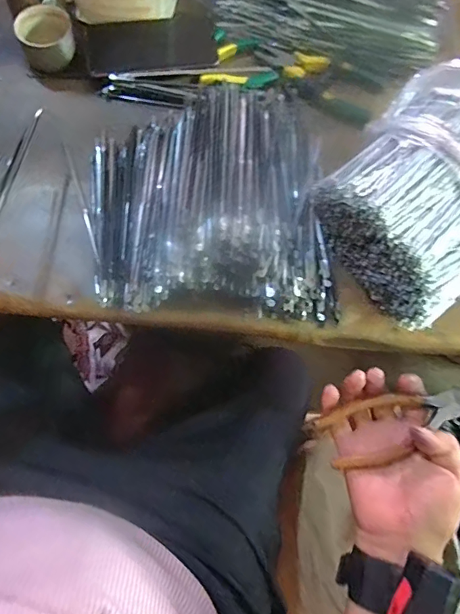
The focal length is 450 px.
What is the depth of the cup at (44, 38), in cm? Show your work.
Edge pixels: (44, 2), (44, 73)
Physical size ≈ 8.4 cm
Size in the image = 73 - 2 = 71 px
Distance from the camera = focal length × physical size / size in the image = 450 × 8.4 / 71 = 53.2 cm
